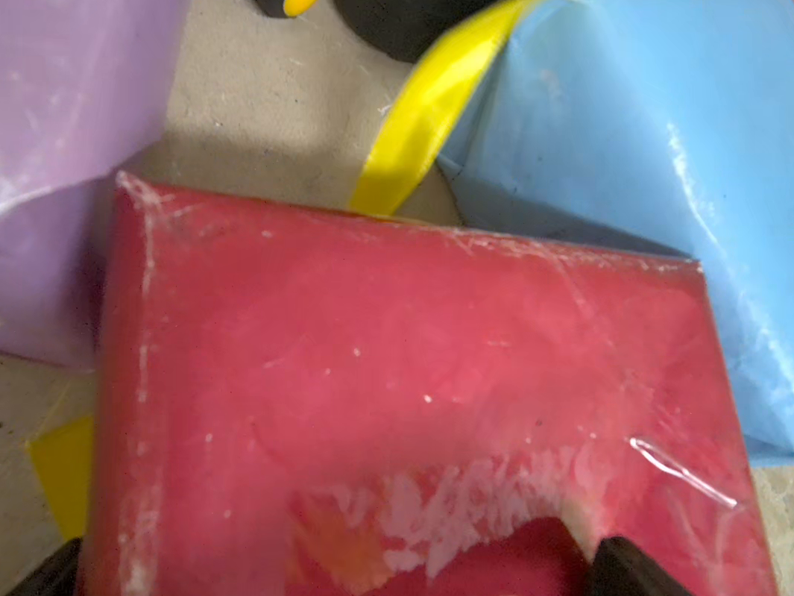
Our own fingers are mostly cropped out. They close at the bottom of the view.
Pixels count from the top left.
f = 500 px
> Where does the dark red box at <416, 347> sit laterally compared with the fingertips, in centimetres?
1.1 centimeters to the right
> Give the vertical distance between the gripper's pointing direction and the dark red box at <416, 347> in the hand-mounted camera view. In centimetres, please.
4.1 centimeters up
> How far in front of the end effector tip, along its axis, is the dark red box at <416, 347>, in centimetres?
around 0.9 centimeters
